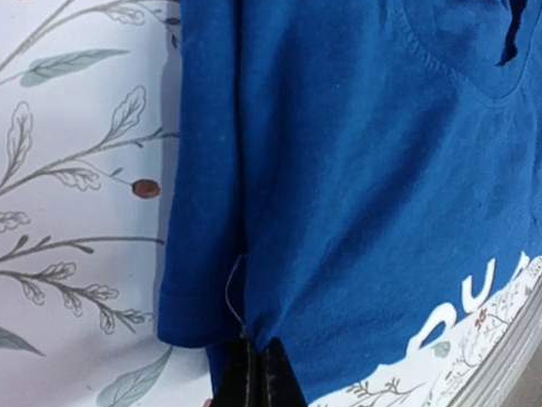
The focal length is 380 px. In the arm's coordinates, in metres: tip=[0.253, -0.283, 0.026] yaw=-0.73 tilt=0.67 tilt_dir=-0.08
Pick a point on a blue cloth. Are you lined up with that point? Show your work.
Blue cloth: at (377, 107)
Where the gripper would land if lowered vertically: (223, 323)
Offset right in the image ≈ 0.059 m
Offset up in the image ≈ 0.068 m
Image right, in the arm's axes = (cos(yaw), sin(yaw)) = (cos(-0.73), sin(-0.73)) = (0.745, -0.667)
Image up, in the arm's axes = (-sin(yaw), cos(yaw)) = (0.667, 0.745)
Move = offset right × image right + offset up × image up = 0.059 × (0.745, -0.667) + 0.068 × (0.667, 0.745) = (0.089, 0.011) m
New position = tip + move = (0.253, -0.283) + (0.089, 0.011) = (0.342, -0.272) m
Distance to move = √(0.089² + 0.011²) = 0.090 m
Lined up (within 0.02 m)? 0.090 ≥ 0.02, so no
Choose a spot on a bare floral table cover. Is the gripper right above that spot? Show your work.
Bare floral table cover: at (43, 35)
Where the gripper would land if lowered vertically: (223, 323)
Offset right in the image ≈ -0.049 m
Offset up in the image ≈ 0.085 m
Image right, in the arm's axes = (cos(yaw), sin(yaw)) = (cos(-0.73), sin(-0.73)) = (0.745, -0.667)
Image up, in the arm's axes = (-sin(yaw), cos(yaw)) = (0.667, 0.745)
Move = offset right × image right + offset up × image up = -0.049 × (0.745, -0.667) + 0.085 × (0.667, 0.745) = (0.020, 0.096) m
New position = tip + move = (0.253, -0.283) + (0.020, 0.096) = (0.273, -0.187) m
Distance to move = √(0.020² + 0.096²) = 0.098 m
Lined up (within 0.02 m)? 0.098 ≥ 0.02, so no
